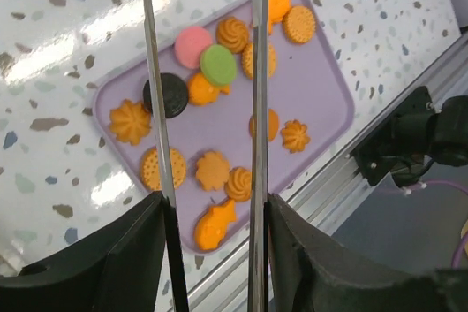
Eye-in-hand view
(1) Where the orange flower cookie at pixel (129, 125) currently is, that's where the tray at pixel (308, 92) should go; what's the move in the camera's left/right, up/down and forward/back directions? No need to be exact.
Solution: Left: 20 cm, down: 5 cm, back: 12 cm.
(2) Would the orange flower cookie be too wide for fingers opened to 9 cm?
Solution: No.
